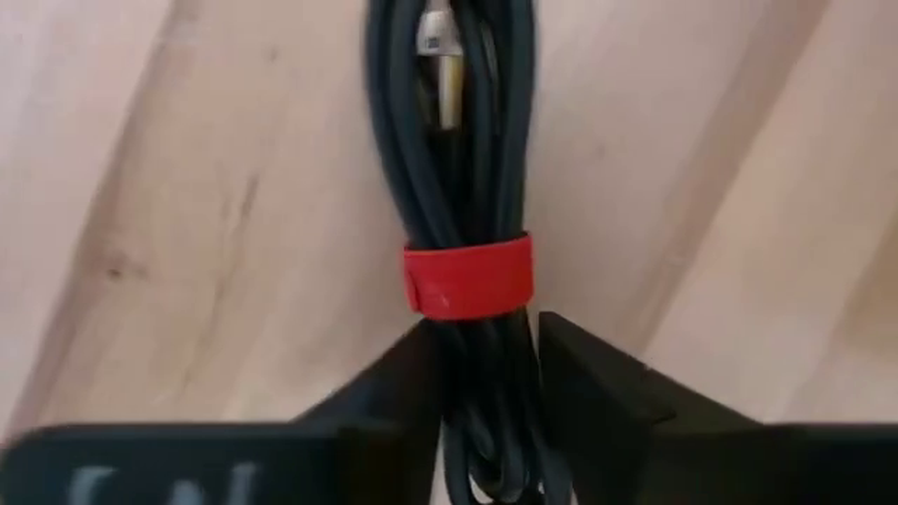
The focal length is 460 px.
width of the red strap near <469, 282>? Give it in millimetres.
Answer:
13
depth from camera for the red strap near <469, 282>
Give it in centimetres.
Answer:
8.5
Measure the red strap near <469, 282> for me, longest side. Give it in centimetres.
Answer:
2.5
